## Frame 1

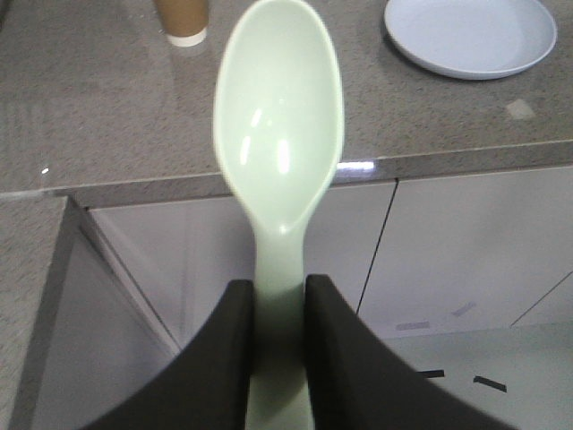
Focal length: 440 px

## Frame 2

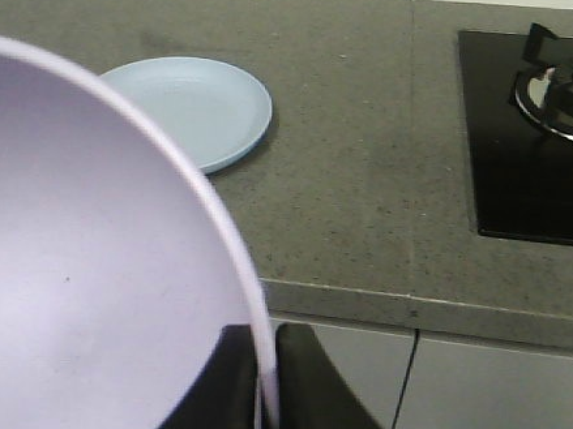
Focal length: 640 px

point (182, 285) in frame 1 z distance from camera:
76.3 cm.
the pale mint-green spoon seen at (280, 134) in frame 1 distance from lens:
11.6 cm.
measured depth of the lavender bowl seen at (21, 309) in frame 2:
17.1 cm.
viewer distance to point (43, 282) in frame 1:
43.8 cm.
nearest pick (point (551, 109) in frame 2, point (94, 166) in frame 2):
Point (94, 166) in frame 2.
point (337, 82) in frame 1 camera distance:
11.7 cm.
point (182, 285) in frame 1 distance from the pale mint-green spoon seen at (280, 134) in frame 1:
68.8 cm.
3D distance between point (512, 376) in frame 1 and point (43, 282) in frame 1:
116.5 cm.
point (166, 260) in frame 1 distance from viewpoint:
68.5 cm.
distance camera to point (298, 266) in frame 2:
58.1 cm.
